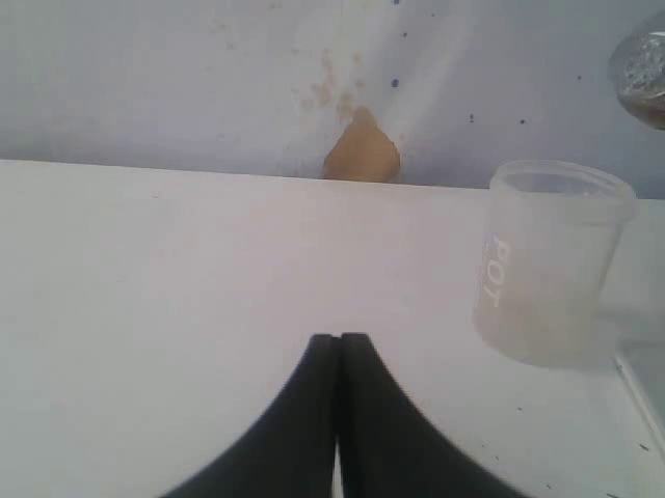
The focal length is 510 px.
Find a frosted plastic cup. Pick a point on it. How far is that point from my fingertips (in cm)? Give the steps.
Where the fingertips would meet: pixel (337, 362), depth ≈ 12.0 cm
Frosted plastic cup: pixel (557, 215), depth ≈ 34.0 cm
Ahead = object depth - fingertip depth = 34.0 - 12.0 = 22.0 cm
Right of the fingertips ≈ 14.8 cm
Down from the fingertips ≈ -3.9 cm
Total distance = √(ahead² + right² + down²) = √(22.0² + 14.8² + (-3.9)²) = 26.8 cm
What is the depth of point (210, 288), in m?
0.45
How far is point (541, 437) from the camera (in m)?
0.34
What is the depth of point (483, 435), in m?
0.34
